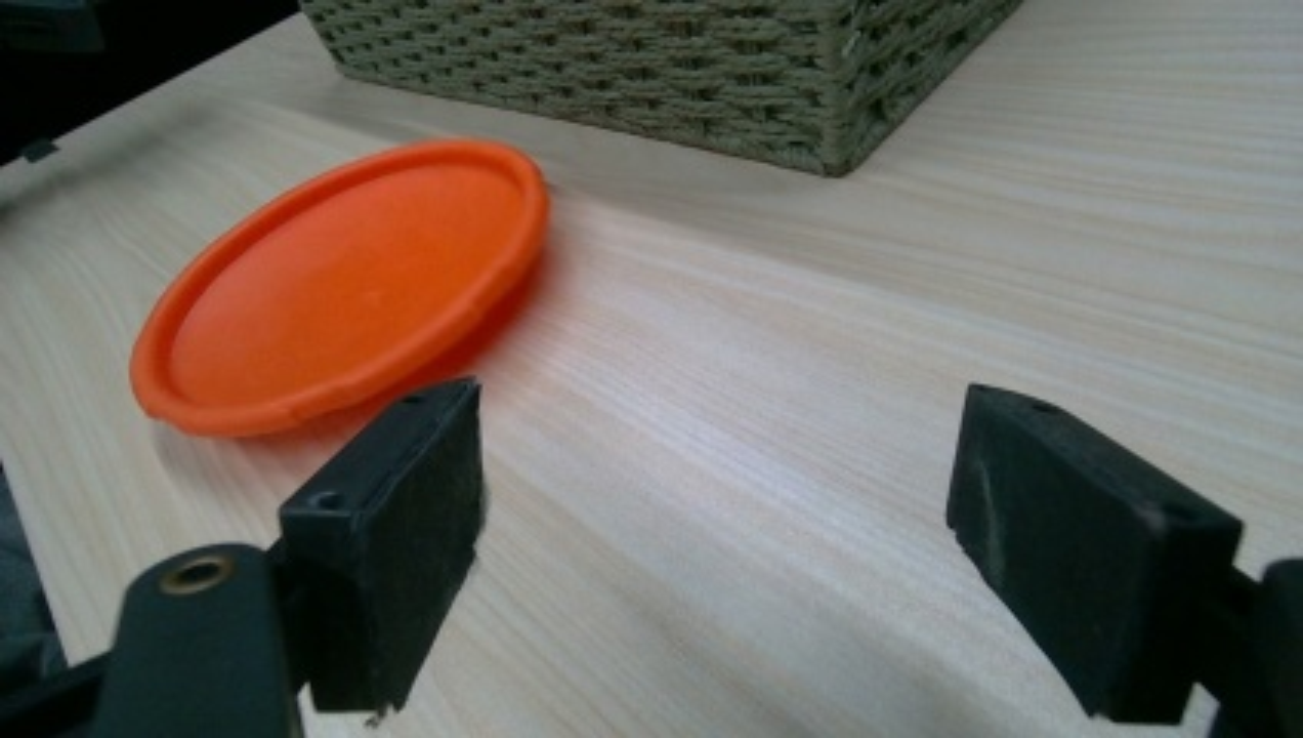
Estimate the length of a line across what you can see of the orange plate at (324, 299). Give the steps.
Actual size ≈ 14.6 cm
Opposite edges: (151, 414), (529, 161)
Size in pixels = √((529 − 151)² + (414 − 161)²) = 455 px
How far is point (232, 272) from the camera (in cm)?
26.2
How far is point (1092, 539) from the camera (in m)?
0.07
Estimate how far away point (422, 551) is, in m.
0.08
